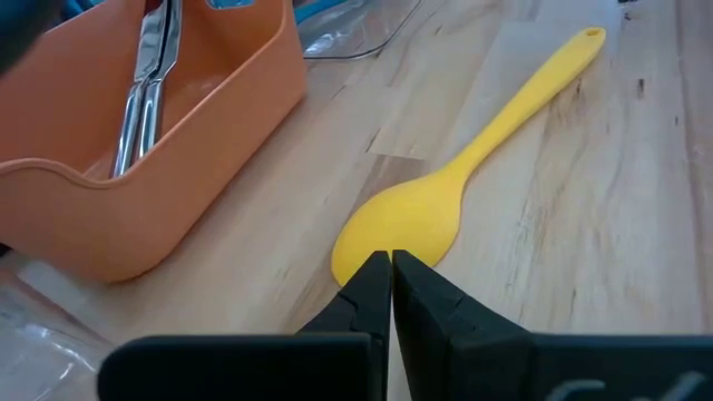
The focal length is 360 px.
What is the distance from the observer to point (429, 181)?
161mm

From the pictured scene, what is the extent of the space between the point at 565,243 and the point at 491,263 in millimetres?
27

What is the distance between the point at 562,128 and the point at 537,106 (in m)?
0.018

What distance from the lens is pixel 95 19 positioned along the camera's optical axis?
9.20 inches

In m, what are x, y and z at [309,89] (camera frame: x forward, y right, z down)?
(0.257, -0.035, -0.082)

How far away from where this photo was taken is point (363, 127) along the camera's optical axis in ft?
0.688

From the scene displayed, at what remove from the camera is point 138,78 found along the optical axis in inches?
8.72

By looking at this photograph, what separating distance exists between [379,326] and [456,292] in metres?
0.022

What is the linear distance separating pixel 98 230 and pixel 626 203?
0.205 metres

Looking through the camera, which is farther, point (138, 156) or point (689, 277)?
point (138, 156)

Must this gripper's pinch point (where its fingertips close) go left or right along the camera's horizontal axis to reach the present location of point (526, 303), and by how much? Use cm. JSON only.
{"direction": "right", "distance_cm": 4.6}

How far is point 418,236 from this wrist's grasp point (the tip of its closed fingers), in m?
0.035

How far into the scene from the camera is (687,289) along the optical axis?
110 mm

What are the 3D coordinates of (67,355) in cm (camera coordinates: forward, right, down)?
(15.0, -12.3, 6.4)

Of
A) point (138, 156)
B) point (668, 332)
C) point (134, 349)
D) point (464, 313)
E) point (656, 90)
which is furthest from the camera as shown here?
point (138, 156)

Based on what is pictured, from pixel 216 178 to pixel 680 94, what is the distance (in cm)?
22.7

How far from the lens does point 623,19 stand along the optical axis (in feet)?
0.718

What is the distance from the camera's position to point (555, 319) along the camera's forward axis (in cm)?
11.4

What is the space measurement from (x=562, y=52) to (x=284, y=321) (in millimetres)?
199

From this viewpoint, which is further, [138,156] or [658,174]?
[138,156]

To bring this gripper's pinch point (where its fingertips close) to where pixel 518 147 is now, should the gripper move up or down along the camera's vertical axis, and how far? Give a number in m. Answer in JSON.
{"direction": "up", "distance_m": 0.045}

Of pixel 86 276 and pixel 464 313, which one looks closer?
pixel 464 313

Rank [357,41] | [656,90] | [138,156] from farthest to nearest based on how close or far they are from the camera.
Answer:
[357,41], [138,156], [656,90]

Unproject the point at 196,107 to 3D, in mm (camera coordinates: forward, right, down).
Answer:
(164, -74, -44)

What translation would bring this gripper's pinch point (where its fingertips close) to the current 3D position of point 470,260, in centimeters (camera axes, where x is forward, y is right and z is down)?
(2.6, 3.2, 0.2)

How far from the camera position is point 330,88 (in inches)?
9.89

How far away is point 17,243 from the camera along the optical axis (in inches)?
5.17
